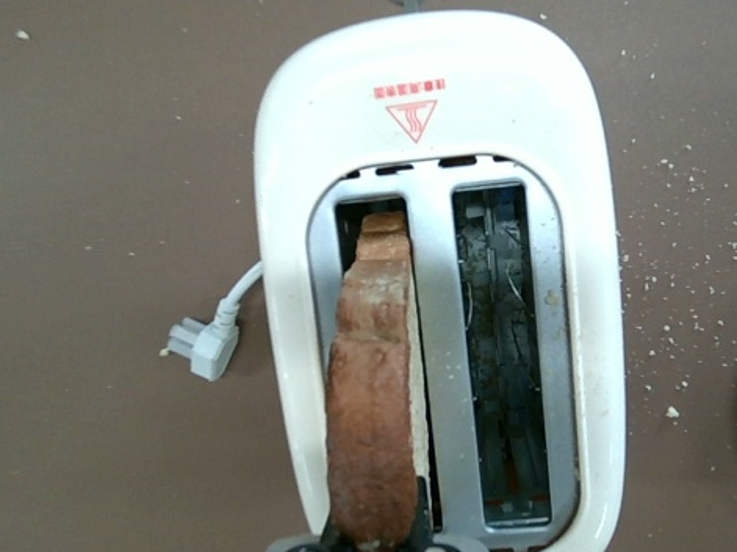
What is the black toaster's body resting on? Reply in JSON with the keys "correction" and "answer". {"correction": "The toaster's body is white, not black.", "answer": "It is resting on a brown surface."}
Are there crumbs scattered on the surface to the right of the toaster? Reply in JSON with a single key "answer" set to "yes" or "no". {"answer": "yes"}
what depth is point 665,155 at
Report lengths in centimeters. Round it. Roughly 34cm from the viewpoint.
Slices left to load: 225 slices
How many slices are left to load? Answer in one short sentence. There are 225 slices left to load.
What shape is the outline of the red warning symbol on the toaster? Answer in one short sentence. The red warning symbol has a triangular outline.
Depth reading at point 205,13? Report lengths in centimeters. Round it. About 37cm.
